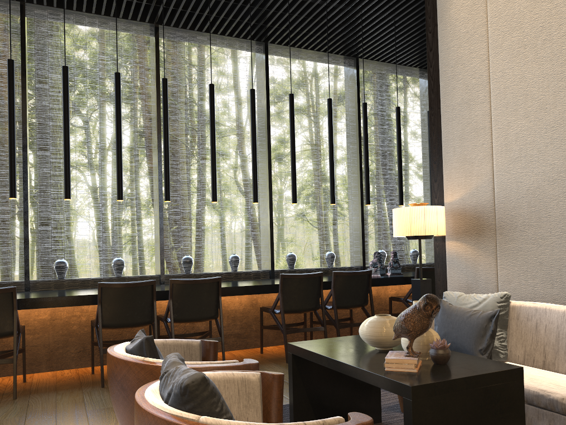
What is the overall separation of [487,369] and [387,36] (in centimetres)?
583

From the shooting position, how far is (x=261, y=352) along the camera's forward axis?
496 centimetres

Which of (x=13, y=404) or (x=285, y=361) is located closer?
(x=13, y=404)

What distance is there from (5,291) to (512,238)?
3612mm

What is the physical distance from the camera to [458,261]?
12.0 feet

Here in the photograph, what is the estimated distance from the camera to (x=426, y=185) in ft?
26.5

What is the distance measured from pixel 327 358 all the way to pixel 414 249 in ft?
19.6

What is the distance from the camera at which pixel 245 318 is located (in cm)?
525

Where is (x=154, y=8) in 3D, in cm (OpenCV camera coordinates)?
(-161, -254, 635)

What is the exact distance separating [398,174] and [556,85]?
11.0 ft

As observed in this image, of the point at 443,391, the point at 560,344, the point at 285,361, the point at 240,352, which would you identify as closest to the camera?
the point at 443,391

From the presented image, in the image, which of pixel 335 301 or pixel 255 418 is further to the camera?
pixel 335 301

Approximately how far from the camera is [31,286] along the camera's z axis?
5548 mm

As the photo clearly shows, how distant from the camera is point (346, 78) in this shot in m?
7.87

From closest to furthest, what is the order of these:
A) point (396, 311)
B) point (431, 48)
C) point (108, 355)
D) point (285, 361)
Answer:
point (108, 355) < point (431, 48) < point (285, 361) < point (396, 311)

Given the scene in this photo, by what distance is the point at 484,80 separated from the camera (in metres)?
3.48

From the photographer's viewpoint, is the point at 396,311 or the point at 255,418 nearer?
the point at 255,418

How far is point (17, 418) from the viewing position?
3.11 meters

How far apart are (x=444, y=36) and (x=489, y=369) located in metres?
2.76

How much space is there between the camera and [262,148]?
7.04 m

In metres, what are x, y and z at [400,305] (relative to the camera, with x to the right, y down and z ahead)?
(1.46, 1.16, 6.12)

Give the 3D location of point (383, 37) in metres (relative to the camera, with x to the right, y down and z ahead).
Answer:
(1.38, -2.41, 6.97)

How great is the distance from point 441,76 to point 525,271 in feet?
5.32
